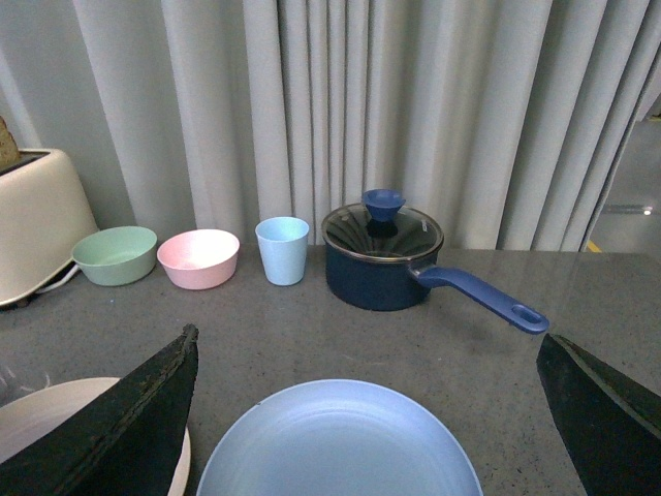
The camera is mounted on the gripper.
| point (350,49) camera distance | 0.553 meters |
| point (111,296) or point (169,183) farther away | point (169,183) |
| point (369,463) depth value | 0.366 meters |
| distance from camera to point (61,30) | 0.572 meters |
